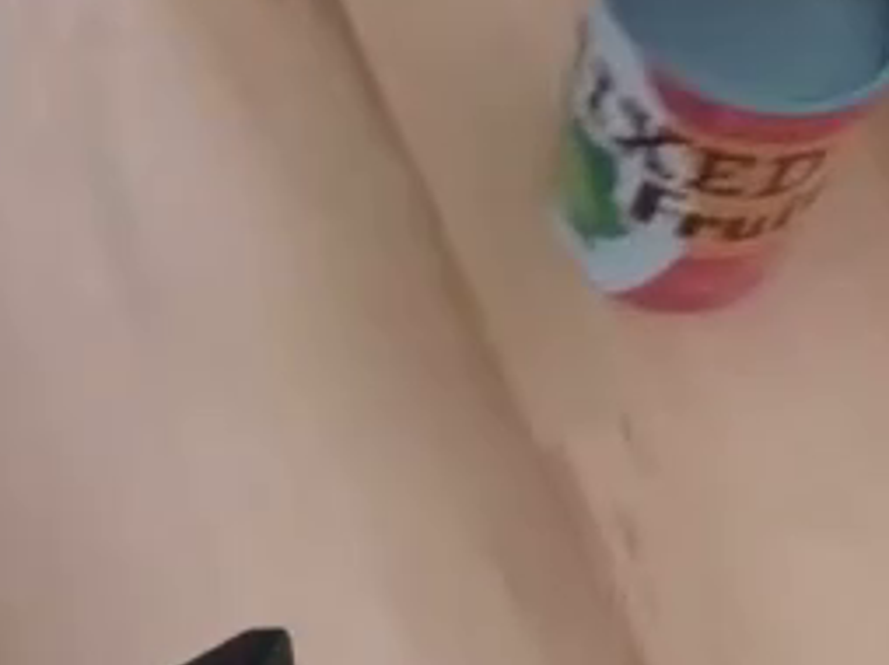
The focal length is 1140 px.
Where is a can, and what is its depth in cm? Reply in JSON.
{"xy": [754, 19], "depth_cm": 20.6}
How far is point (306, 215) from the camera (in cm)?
27.2
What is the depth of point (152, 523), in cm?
24.6
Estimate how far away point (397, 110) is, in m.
0.284
